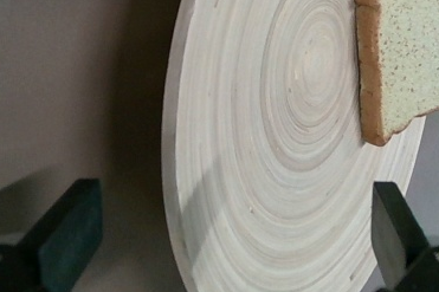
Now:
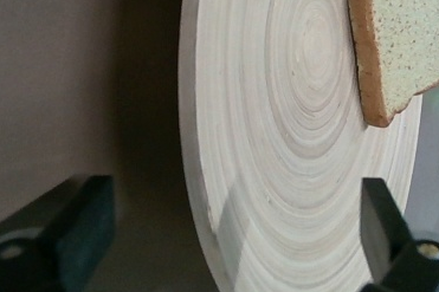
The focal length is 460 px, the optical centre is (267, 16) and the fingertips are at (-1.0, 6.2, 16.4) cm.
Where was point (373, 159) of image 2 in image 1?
[367, 174]
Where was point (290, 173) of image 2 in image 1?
[277, 184]
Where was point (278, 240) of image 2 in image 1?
[256, 248]
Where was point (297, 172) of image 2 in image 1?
[285, 184]
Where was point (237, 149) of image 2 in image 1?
[222, 163]
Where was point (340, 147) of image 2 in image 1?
[333, 161]
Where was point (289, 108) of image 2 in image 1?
[282, 123]
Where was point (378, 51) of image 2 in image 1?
[380, 72]
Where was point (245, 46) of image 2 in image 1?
[240, 67]
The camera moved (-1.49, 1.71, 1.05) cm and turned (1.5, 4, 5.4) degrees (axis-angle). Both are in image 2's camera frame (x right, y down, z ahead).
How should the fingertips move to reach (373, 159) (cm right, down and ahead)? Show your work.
In image 1: (367, 174)
Lens distortion: small
Without the rotation = (367, 174) rotated by (-1.5, -4, -5.4) degrees = (349, 177)
Shift in x = 349 - 373 = -24 px
Pixels from centre = 349 - 267 = 82 px
Depth = (focal length · move right - pixels from centre · move ahead) / shift = (460 · (-1.49) - 82 · 1.05) / (-24) = (-685.4 - 86.1) / (-24) = -771.5 / (-24) = 32.1 cm
Right of the camera = (x - centre x) · depth / focal length = (373 - 267) · 32.1 / 460 = 7.4 cm
Down from the camera = (y - centre y) · depth / focal length = (159 - 16) · 32.1 / 460 = 10.0 cm
Offset = (right, down, depth) - fingertips = (7.4, 10.0, 32.1) - (-1.0, 6.2, 16.4) = (8.4, 3.8, 15.7) cm
Would closing now pinch that exact spot? no
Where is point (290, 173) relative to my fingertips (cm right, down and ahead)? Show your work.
In image 1: (277, 184)
Lens distortion: small
Without the rotation = (277, 184) rotated by (-1.5, -4, -5.4) degrees = (261, 198)
Shift in x = 261 - 290 = -29 px
Pixels from centre = 261 - 267 = -6 px
Depth = (focal length · move right - pixels from centre · move ahead) / shift = (460 · (-1.49) - (-6) · 1.05) / (-29) = (-685.4 - (-6.3)) / (-29) = -679.1 / (-29) = 23.4 cm
Right of the camera = (x - centre x) · depth / focal length = (290 - 267) · 23.4 / 460 = 1.2 cm
Down from the camera = (y - centre y) · depth / focal length = (173 - 16) · 23.4 / 460 = 8.0 cm
Offset = (right, down, depth) - fingertips = (1.2, 8.0, 23.4) - (-1.0, 6.2, 16.4) = (2.2, 1.8, 7.0) cm
Would closing now pinch that exact spot? no
